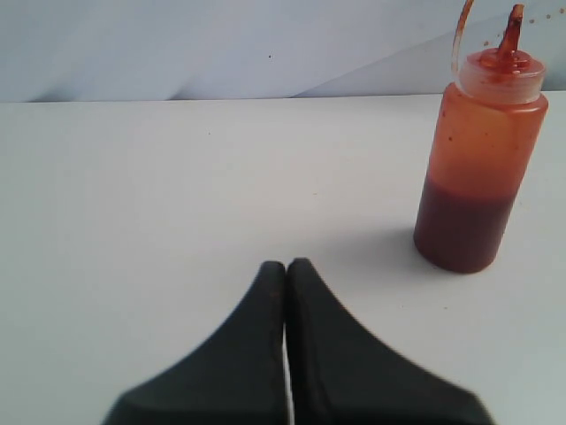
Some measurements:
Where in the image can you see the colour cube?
not in this picture

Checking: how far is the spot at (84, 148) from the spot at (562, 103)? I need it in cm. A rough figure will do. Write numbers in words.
sixty-nine centimetres

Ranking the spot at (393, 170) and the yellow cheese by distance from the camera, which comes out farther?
no yellow cheese in view

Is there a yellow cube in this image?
nope

